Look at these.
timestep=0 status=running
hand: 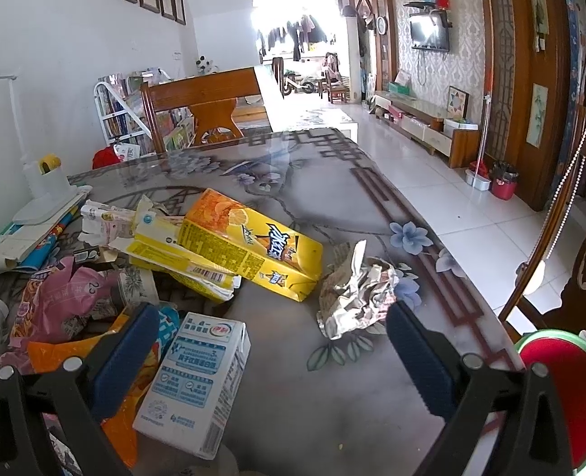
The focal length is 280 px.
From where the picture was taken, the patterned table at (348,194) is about 17 inches away.
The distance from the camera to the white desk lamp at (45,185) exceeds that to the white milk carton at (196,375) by 10 inches.
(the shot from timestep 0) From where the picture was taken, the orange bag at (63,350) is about 5 inches away.
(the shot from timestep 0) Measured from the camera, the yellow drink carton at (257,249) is 10 inches away.
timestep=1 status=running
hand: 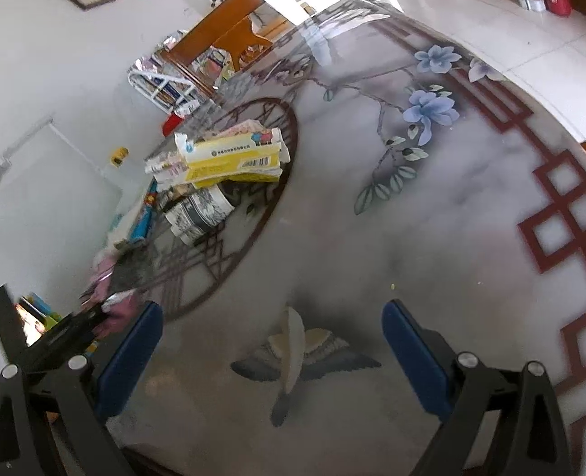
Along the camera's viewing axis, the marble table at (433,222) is 7 inches out.
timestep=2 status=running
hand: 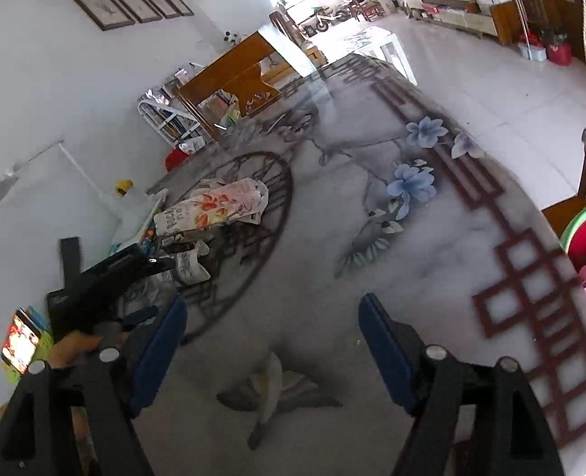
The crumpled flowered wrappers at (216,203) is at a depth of 15 inches.
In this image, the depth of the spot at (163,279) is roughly 18 inches.
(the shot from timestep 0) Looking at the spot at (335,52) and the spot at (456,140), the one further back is the spot at (335,52).
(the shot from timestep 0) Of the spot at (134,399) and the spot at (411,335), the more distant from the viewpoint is the spot at (134,399).
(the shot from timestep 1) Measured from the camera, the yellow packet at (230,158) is 12 inches away.
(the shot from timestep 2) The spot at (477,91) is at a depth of 52 inches.
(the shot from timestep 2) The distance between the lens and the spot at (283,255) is 13 inches.
